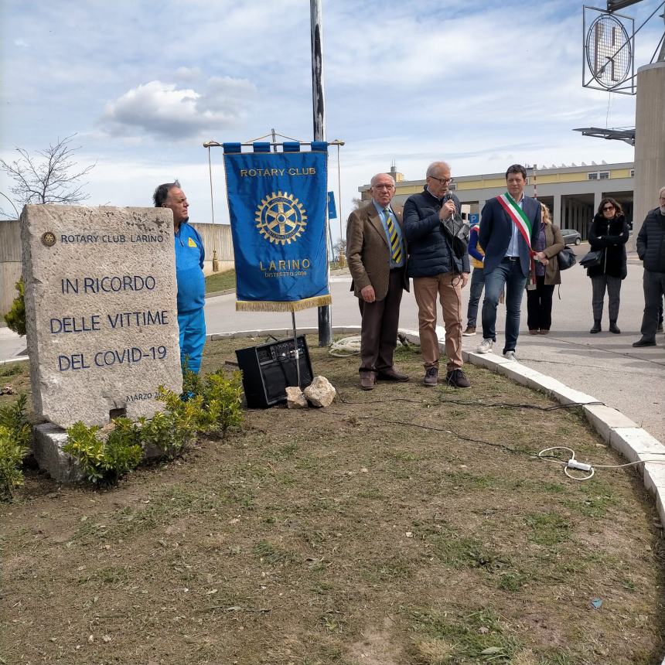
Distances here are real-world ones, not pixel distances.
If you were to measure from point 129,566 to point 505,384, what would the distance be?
13.7 feet

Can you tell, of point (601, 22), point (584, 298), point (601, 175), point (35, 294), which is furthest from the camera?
point (601, 175)

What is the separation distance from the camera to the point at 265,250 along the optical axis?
600 cm

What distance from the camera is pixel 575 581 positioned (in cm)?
287

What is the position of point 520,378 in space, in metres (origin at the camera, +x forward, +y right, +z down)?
(6.44, 1.79, 0.44)

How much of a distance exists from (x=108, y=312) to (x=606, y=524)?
3.15 metres

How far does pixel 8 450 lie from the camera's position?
385 cm

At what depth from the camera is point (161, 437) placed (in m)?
4.20

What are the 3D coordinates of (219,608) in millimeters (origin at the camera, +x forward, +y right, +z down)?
(2689, -451, 1097)

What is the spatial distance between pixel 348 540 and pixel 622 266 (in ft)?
26.0

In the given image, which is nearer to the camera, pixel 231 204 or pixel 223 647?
pixel 223 647

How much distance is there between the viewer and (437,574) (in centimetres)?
292

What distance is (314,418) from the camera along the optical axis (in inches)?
209

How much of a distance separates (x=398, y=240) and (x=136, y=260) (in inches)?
106

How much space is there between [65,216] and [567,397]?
4076 mm

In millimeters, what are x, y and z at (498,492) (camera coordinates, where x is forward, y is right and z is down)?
(3787, 930, 895)

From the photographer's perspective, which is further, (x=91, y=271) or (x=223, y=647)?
(x=91, y=271)

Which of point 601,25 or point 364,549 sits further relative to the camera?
point 601,25

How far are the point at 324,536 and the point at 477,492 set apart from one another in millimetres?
989

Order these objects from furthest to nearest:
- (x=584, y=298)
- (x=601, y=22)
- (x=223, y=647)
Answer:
(x=601, y=22) → (x=584, y=298) → (x=223, y=647)

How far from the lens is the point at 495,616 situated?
261 centimetres

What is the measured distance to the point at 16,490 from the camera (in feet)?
13.1

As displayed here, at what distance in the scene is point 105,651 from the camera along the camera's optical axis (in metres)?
2.46
